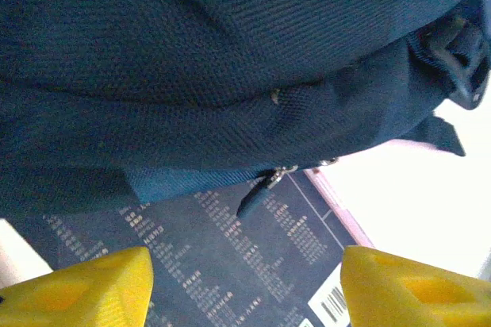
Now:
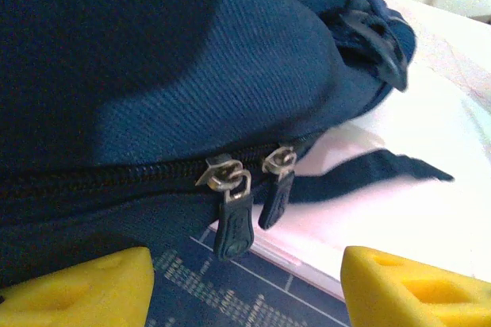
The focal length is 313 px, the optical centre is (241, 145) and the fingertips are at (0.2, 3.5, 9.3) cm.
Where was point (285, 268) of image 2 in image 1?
[329, 204]
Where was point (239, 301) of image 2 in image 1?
[289, 214]
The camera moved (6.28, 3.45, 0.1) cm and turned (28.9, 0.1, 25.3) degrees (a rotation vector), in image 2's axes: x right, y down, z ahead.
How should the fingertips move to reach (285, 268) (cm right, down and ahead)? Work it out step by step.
In image 1: (329, 204)
Lens distortion: small
Without the rotation = (329, 204) rotated by (-28.9, -0.1, -25.3) degrees = (408, 336)
Shift in x = 408 - 285 = 123 px
Pixels from centre = 408 - 241 = 167 px
Depth = (focal length · move right - pixels from centre · move ahead) / shift = (313 · 6.28 - 167 · 0.1) / 123 = (1965.64 - 16.7) / 123 = 1948.94 / 123 = 15.8 cm
Right of the camera = (x - centre x) · depth / focal length = (285 - 241) · 15.8 / 313 = 2.2 cm
Down from the camera = (y - centre y) · depth / focal length = (268 - 145) · 15.8 / 313 = 6.2 cm
From the fingertips = (right, down, depth) - fingertips = (2.2, 6.2, 15.8) - (0.2, 3.5, 9.3) = (2.0, 2.7, 6.5) cm
Between the fingers? no
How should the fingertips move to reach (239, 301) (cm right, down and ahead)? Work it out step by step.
In image 1: (289, 214)
Lens distortion: small
Without the rotation = (289, 214) rotated by (-28.9, -0.1, -25.3) degrees = (373, 374)
Shift in x = 373 - 239 = 134 px
Pixels from centre = 373 - 241 = 132 px
Depth = (focal length · move right - pixels from centre · move ahead) / shift = (313 · 6.28 - 132 · 0.1) / 134 = (1965.64 - 13.2) / 134 = 1952.44 / 134 = 14.6 cm
Right of the camera = (x - centre x) · depth / focal length = (239 - 241) · 14.6 / 313 = -0.1 cm
Down from the camera = (y - centre y) · depth / focal length = (301 - 145) · 14.6 / 313 = 7.3 cm
From the fingertips = (right, down, depth) - fingertips = (-0.1, 7.3, 14.6) - (0.2, 3.5, 9.3) = (-0.3, 3.8, 5.3) cm
Between the fingers? no
